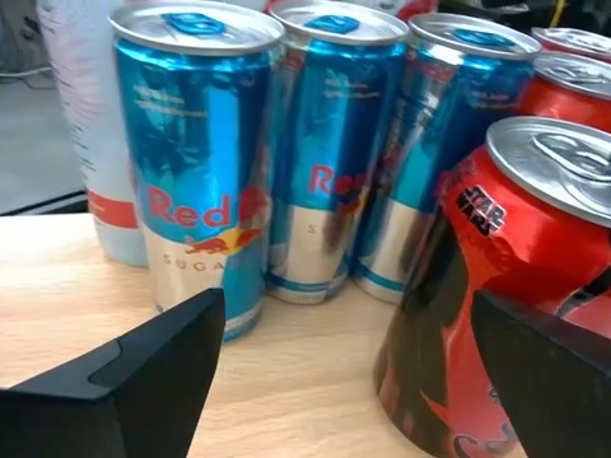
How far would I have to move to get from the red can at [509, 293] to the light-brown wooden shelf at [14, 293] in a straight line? about 22.2 centimetres
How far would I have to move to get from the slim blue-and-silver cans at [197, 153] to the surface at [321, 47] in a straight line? about 5.5 centimetres
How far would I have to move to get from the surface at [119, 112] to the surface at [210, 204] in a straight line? about 6.2 centimetres
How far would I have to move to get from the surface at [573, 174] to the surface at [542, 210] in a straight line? about 1.8 centimetres
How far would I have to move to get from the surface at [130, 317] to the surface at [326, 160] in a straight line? about 12.4 centimetres
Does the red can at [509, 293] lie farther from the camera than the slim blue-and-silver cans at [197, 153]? no
